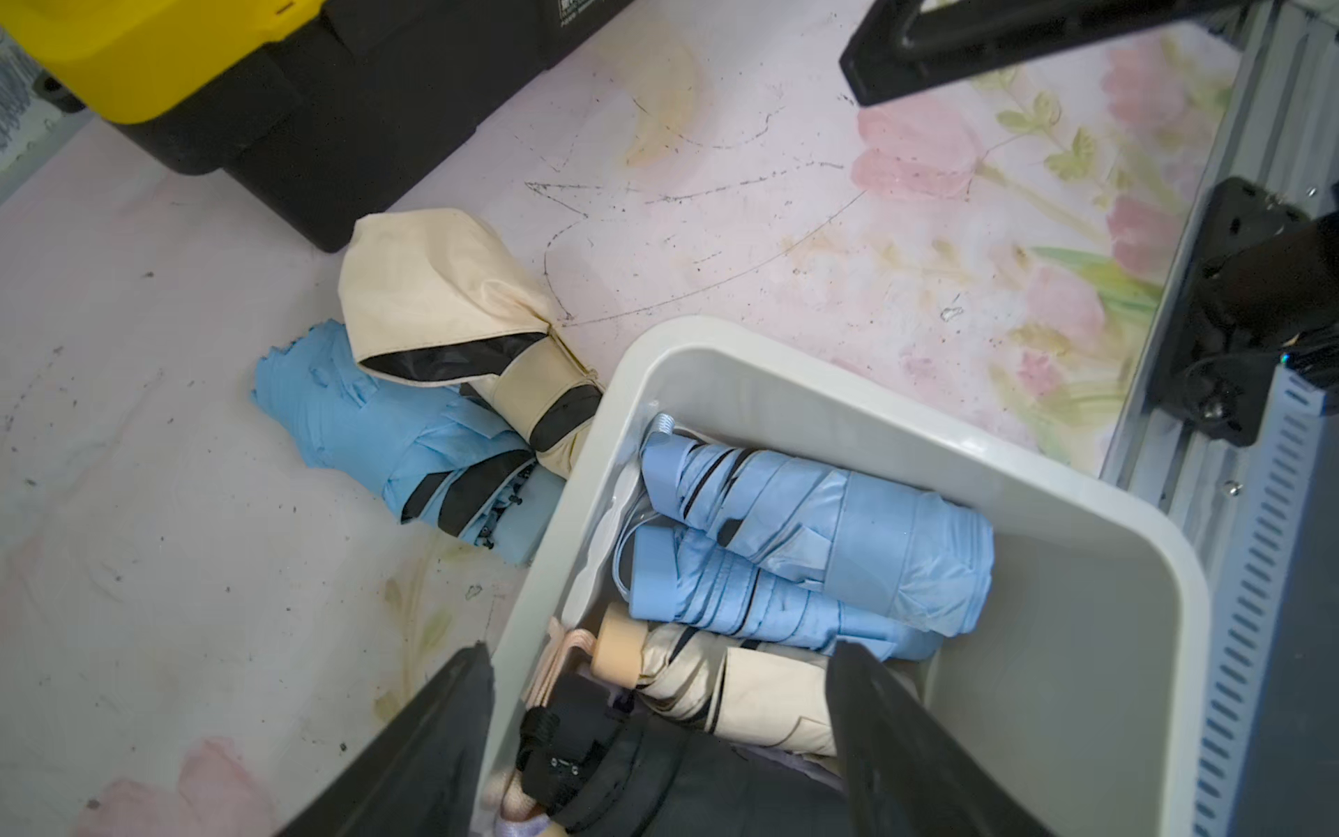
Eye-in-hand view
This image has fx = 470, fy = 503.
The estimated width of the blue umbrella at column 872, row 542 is 6 centimeters.
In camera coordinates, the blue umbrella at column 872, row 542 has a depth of 19 centimeters.
